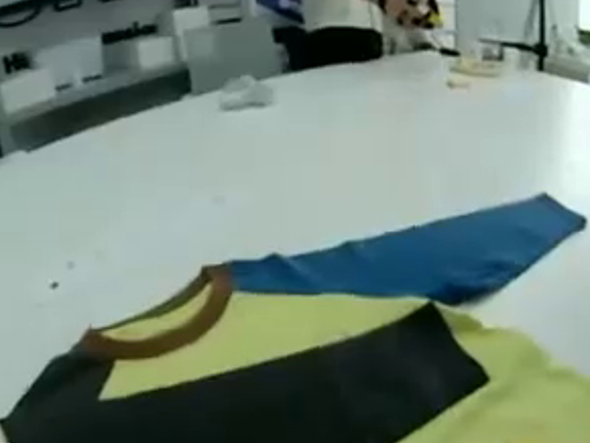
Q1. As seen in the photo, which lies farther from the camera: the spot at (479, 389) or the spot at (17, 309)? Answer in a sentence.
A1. That would be the spot at (17, 309).

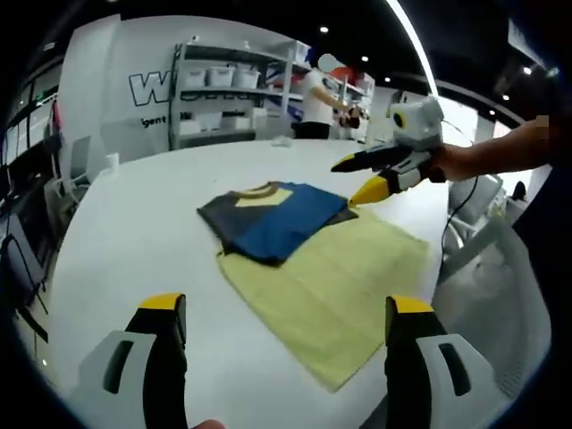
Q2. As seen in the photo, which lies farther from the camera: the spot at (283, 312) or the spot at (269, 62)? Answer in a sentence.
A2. That would be the spot at (269, 62).

